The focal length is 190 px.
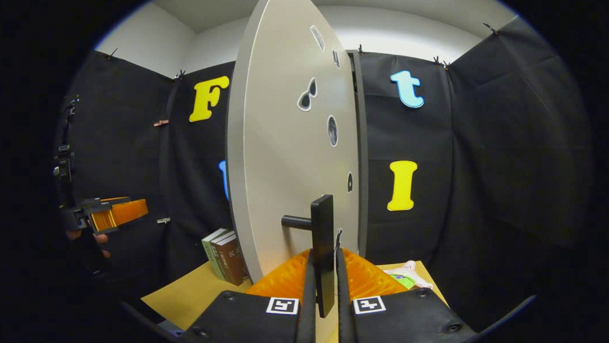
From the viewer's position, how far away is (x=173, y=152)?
3.143 ft

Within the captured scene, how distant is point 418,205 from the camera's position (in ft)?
2.939

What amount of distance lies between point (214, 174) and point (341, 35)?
1.307 meters

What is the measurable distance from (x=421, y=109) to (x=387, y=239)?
0.899 meters

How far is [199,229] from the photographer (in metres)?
1.037

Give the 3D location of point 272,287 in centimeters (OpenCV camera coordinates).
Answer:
(-2.0, 7.3, 8.3)

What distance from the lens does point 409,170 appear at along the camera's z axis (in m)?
0.888

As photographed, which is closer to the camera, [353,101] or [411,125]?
[353,101]

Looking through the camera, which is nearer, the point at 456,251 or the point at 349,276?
the point at 349,276

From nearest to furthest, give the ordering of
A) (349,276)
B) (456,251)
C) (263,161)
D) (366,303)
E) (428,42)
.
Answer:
(366,303) < (349,276) < (263,161) < (456,251) < (428,42)

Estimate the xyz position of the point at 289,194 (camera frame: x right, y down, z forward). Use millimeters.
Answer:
(-13, 21, 149)

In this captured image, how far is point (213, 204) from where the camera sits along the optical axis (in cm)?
102.5

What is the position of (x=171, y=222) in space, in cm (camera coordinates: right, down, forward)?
(-89.9, 38.7, 94.9)

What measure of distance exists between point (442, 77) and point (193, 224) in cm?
201.0

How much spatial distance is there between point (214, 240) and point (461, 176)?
1317mm

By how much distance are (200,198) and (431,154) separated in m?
1.430

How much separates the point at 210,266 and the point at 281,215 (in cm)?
103.6

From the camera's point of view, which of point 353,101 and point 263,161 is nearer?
point 263,161

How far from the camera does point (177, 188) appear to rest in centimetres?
98.3

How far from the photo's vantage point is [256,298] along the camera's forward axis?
0.216ft

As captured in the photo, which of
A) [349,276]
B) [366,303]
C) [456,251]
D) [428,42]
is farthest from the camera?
[428,42]

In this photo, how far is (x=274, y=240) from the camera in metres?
0.126

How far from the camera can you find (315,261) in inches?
4.35
